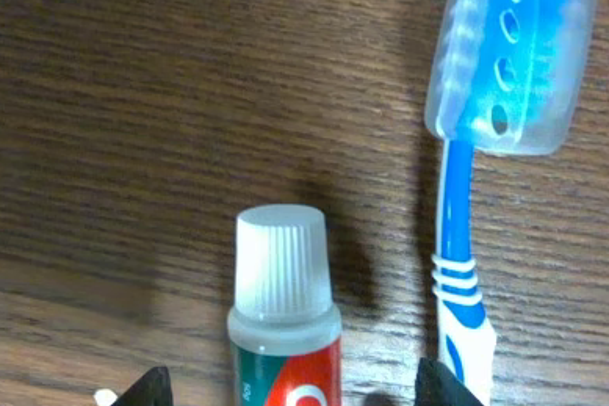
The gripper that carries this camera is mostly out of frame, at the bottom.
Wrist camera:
Question: what in-plane offset gets the end effector aligned with the toothbrush at x=522, y=0 in the wrist cam view
Use mm. Roughly is fine. Just the number. Use signs: + is right and up.
Answer: 41, 68

Question: From this vantage point, how far off is the toothbrush at x=522, y=0 in mm? Roughly is fine. Just the number.
Answer: 84

